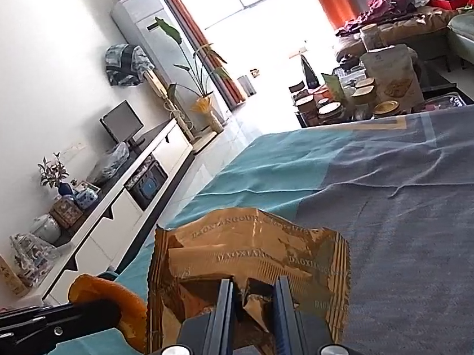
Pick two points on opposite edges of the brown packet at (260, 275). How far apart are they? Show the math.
Real size ≈ 8.9 cm
Opposite edges: (148, 282), (349, 271)
Size in pixels = √((349 − 148)² + (282 − 271)²) = 201 px
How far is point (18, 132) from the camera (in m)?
1.946
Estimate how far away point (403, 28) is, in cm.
191.1
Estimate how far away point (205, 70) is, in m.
3.543
